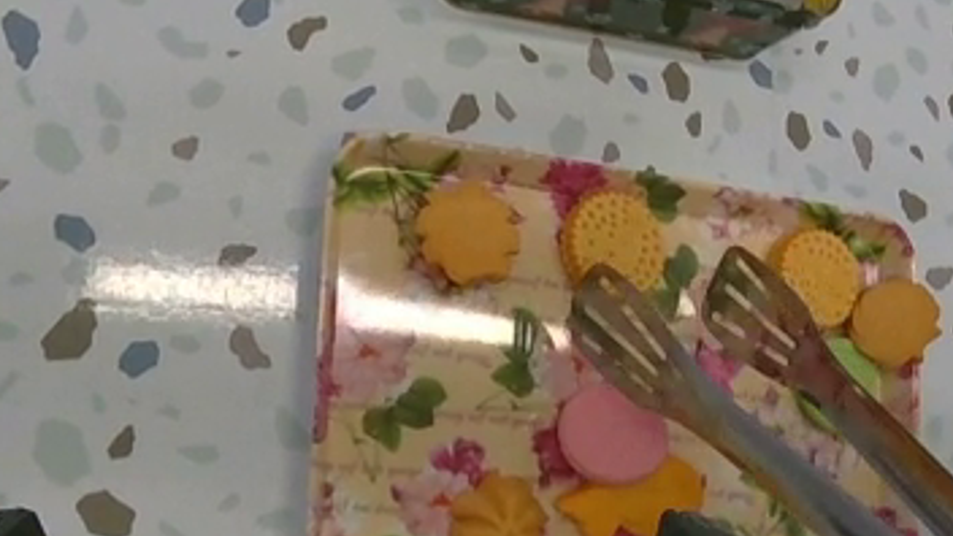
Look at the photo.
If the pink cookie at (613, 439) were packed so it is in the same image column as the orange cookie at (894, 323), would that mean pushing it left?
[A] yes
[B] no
B
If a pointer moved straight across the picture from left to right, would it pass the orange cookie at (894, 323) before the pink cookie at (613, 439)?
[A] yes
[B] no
B
